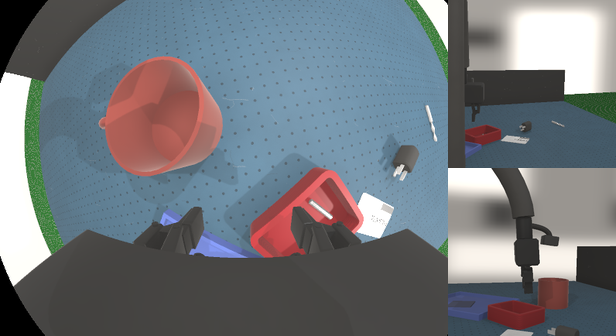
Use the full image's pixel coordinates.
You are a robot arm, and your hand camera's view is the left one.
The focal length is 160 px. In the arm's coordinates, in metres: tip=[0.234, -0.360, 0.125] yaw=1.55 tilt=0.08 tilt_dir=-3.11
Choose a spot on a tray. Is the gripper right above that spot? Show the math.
Tray: at (298, 193)
Going straight down, the gripper lands at: (247, 199)
Gap right in the image ≈ 0.049 m
Gap up in the image ≈ 0.012 m
Image right, in the arm's axes = (cos(yaw), sin(yaw)) = (cos(1.55), sin(1.55)) = (0.021, 1.000)
Image up, in the arm's axes = (-sin(yaw), cos(yaw)) = (-1.000, 0.021)
Move = gap right × image right + gap up × image up = 0.049 × (0.021, 1.000) + 0.012 × (-1.000, 0.021) = (-0.011, 0.049) m
Target = tip + move = (0.234, -0.360) + (-0.011, 0.049) = (0.223, -0.311) m
Length of the move = √((-0.011)² + 0.049²) = 0.050 m
Lined up (within 0.02 m)? 0.050 ≥ 0.02, so no
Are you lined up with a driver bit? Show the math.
Driver bit: at (320, 209)
Going straight down, the gripper lands at: (247, 199)
Gap right in the image ≈ 0.082 m
Gap up in the image ≈ -0.013 m
Image right, in the arm's axes = (cos(yaw), sin(yaw)) = (cos(1.55), sin(1.55)) = (0.021, 1.000)
Image up, in the arm's axes = (-sin(yaw), cos(yaw)) = (-1.000, 0.021)
Move = gap right × image right + gap up × image up = 0.082 × (0.021, 1.000) + (-0.013) × (-1.000, 0.021) = (0.015, 0.082) m
Target = tip + move = (0.234, -0.360) + (0.015, 0.082) = (0.249, -0.278) m
Length of the move = √(0.015² + 0.082²) = 0.083 m
Lined up (within 0.02 m)? 0.083 ≥ 0.02, so no
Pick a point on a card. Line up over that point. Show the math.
Card: at (374, 215)
Going straight down, the gripper lands at: (247, 199)
Gap right in the image ≈ 0.182 m
Gap up in the image ≈ -0.036 m
Image right, in the arm's axes = (cos(yaw), sin(yaw)) = (cos(1.55), sin(1.55)) = (0.021, 1.000)
Image up, in the arm's axes = (-sin(yaw), cos(yaw)) = (-1.000, 0.021)
Move = gap right × image right + gap up × image up = 0.182 × (0.021, 1.000) + (-0.036) × (-1.000, 0.021) = (0.040, 0.181) m
Target = tip + move = (0.234, -0.360) + (0.040, 0.181) = (0.274, -0.179) m
Length of the move = √(0.040² + 0.181²) = 0.185 m
Lined up already (within 0.02 m)? 0.185 ≥ 0.02, so no
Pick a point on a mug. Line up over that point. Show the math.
Mug: at (161, 118)
Going straight down, the gripper lands at: (247, 199)
Gap right in the image ≈ -0.098 m
Gap up in the image ≈ 0.091 m
Image right, in the arm's axes = (cos(yaw), sin(yaw)) = (cos(1.55), sin(1.55)) = (0.021, 1.000)
Image up, in the arm's axes = (-sin(yaw), cos(yaw)) = (-1.000, 0.021)
Move = gap right × image right + gap up × image up = -0.098 × (0.021, 1.000) + 0.091 × (-1.000, 0.021) = (-0.093, -0.096) m
Target = tip + move = (0.234, -0.360) + (-0.093, -0.096) = (0.141, -0.456) m
Length of the move = √((-0.093)² + (-0.096)²) = 0.134 m
Lined up already (within 0.02 m)? 0.134 ≥ 0.02, so no
